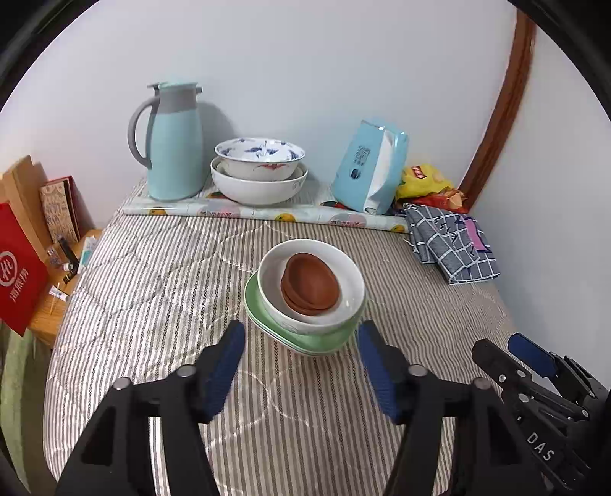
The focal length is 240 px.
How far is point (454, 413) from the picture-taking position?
0.202ft

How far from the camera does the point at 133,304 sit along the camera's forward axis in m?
0.259

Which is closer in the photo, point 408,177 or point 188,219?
point 188,219

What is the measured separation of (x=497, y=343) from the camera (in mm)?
331

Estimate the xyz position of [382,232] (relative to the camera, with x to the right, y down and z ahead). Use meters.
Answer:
(0.172, -0.069, 0.477)

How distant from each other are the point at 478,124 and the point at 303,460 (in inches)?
35.15

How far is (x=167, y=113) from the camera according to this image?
0.964ft

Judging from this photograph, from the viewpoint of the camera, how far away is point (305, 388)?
241mm

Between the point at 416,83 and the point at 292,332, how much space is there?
625 millimetres

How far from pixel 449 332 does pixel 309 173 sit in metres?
0.483

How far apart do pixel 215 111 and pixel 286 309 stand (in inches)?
18.02

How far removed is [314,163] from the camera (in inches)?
21.76

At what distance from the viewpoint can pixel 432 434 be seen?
4.7 centimetres

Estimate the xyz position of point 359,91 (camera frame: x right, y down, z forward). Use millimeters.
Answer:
(134, -403, 424)

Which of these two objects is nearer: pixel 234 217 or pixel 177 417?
pixel 177 417

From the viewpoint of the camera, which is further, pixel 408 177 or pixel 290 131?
pixel 408 177

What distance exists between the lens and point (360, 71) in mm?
386

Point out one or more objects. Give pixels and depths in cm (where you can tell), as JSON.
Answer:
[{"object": "red bag", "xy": [19, 275]}, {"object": "larger white bowl", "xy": [257, 189], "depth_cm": 37.1}, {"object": "folded checked cloth", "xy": [450, 244]}, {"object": "teal thermos jug", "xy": [173, 141], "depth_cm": 33.3}, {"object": "blue-patterned bowl", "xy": [259, 158]}, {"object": "blue tissue pack", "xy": [369, 166], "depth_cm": 42.6}]
